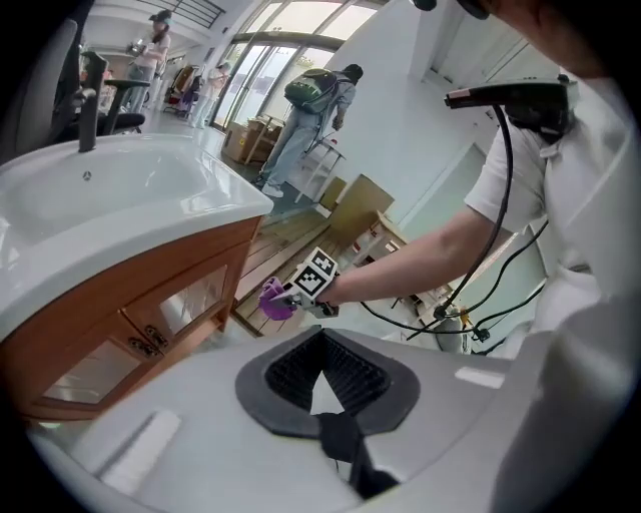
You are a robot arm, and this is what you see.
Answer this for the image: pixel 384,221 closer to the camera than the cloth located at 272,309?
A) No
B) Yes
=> A) No
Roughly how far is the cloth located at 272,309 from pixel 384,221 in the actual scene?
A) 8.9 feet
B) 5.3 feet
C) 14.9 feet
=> B) 5.3 feet
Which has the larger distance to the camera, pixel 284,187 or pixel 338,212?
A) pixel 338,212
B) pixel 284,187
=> A) pixel 338,212
